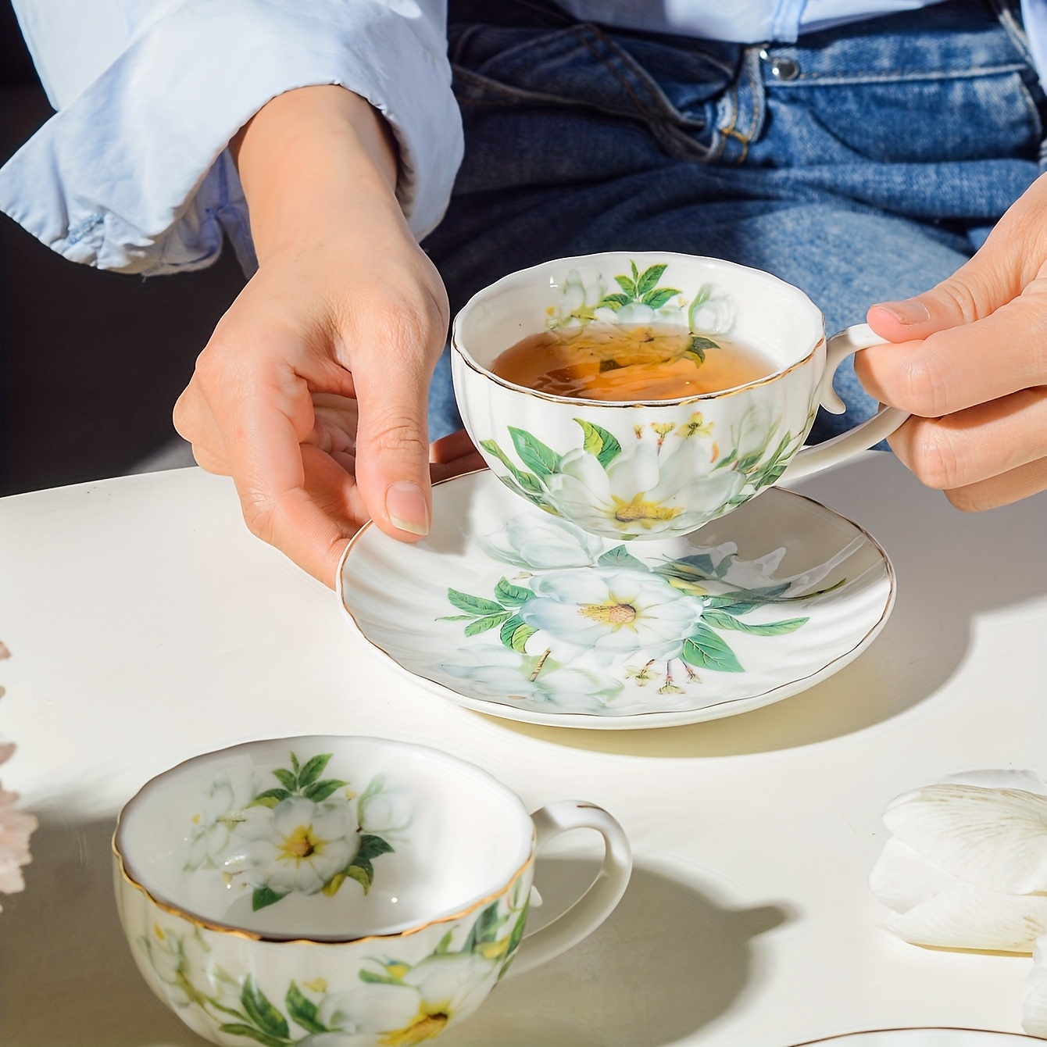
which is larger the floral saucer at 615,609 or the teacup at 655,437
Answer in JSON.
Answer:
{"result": "floral saucer"}
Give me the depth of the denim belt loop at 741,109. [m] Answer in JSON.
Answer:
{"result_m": 0.704}
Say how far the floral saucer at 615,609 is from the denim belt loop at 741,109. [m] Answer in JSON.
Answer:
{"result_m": 0.292}
